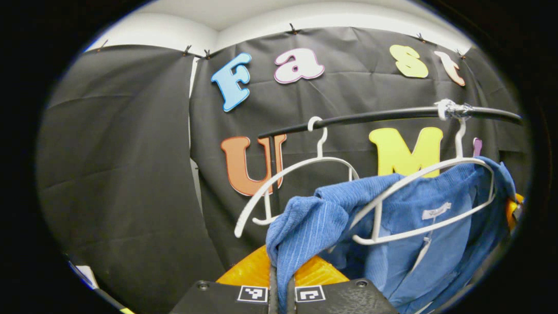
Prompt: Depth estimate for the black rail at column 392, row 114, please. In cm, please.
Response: 18.6

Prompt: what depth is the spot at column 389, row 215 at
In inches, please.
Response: 5.5

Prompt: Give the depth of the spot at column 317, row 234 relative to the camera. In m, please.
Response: 0.097

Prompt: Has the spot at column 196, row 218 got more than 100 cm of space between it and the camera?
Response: no

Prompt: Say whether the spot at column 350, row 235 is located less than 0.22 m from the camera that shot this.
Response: yes

